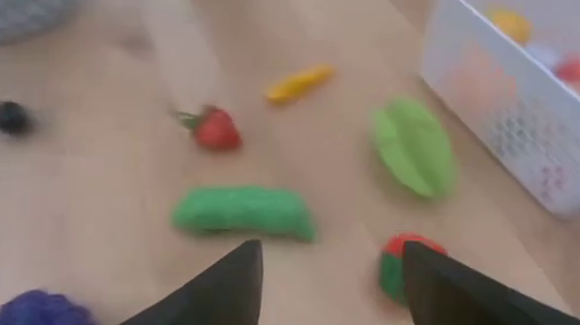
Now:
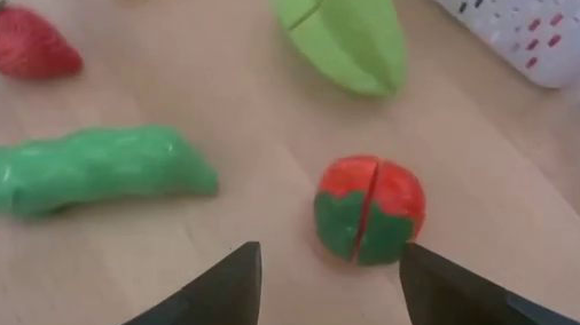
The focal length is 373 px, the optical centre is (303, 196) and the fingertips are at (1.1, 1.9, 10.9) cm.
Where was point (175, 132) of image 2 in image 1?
[296, 197]
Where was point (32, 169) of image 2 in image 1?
[212, 205]
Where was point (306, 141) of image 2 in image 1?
[376, 220]
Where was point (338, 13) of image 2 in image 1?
[410, 140]
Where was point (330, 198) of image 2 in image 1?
[388, 258]
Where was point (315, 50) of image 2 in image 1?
[393, 162]
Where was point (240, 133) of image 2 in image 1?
[334, 206]
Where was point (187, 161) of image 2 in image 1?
[298, 217]
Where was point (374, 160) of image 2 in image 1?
[421, 237]
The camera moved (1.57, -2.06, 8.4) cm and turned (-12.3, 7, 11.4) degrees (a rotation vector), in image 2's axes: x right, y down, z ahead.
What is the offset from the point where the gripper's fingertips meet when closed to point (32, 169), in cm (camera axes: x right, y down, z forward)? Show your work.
Match in image 1: (212, 205)
Lens distortion: small
With the camera's turn undone = (212, 205) rotated by (12.3, -7, -11.4) degrees = (156, 147)
Disparity in x = 156 − 32 = 124 px
Pixels from centre = 156 − 303 = -147 px
Depth = (focal length × move right − pixels from centre × move ahead) ÷ disparity = (373 × 1.57 − (-147) × 8.4) ÷ 124 = (585.61 − (-1234.8)) ÷ 124 = 1820.41 ÷ 124 = 14.7 cm
Right of the camera = (x − centre x) × depth ÷ focal length = (32 − 303) × 14.7 ÷ 373 = -10.7 cm
Down from the camera = (y − centre y) × depth ÷ focal length = (169 − 196) × 14.7 ÷ 373 = -1.1 cm
Offset = (right, down, depth) − fingertips = (-10.7, -1.1, 14.7) − (1.1, 1.9, 10.9) = (-11.8, -3.0, 3.8) cm
Would the fingertips close on that exact spot? no
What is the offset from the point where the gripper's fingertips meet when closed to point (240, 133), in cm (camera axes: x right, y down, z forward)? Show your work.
Match in image 1: (334, 206)
Lens distortion: small
With the camera's turn undone = (334, 206) rotated by (12.3, -7, -11.4) degrees = (282, 124)
Disparity in x = 282 − 240 = 42 px
Pixels from centre = 282 − 303 = -21 px
Depth = (focal length × move right − pixels from centre × move ahead) ÷ disparity = (373 × 1.57 − (-21) × 8.4) ÷ 42 = (585.61 − (-176.4)) ÷ 42 = 762.01 ÷ 42 = 18.1 cm
Right of the camera = (x − centre x) × depth ÷ focal length = (240 − 303) × 18.1 ÷ 373 = -3.1 cm
Down from the camera = (y − centre y) × depth ÷ focal length = (133 − 196) × 18.1 ÷ 373 = -3.1 cm
Offset = (right, down, depth) − fingertips = (-3.1, -3.1, 18.1) − (1.1, 1.9, 10.9) = (-4.2, -5.0, 7.2) cm
Would the fingertips close on that exact spot? no
